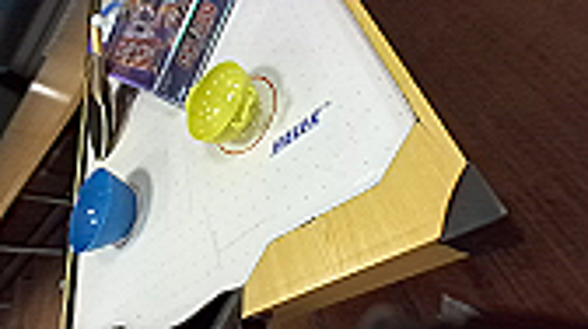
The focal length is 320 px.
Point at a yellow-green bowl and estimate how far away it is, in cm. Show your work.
Pixel: (222, 99)
Edge pixels: (192, 133), (246, 78)
Size in the image = sqrt((246 - 192)^2 + (133 - 78)^2) = 77 px
True size: about 11.1 cm
Depth = focal length * true size / size in the image = 320 * 11.1 / 77 = 46.1 cm
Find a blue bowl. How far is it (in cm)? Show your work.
Pixel: (92, 208)
Edge pixels: (103, 169), (103, 246)
Size in the image = 246 - 169 = 77 px
True size: about 14.4 cm
Depth = focal length * true size / size in the image = 320 * 14.4 / 77 = 59.8 cm
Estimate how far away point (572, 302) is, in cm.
72.5
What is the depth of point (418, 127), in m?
0.273
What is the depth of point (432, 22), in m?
1.148
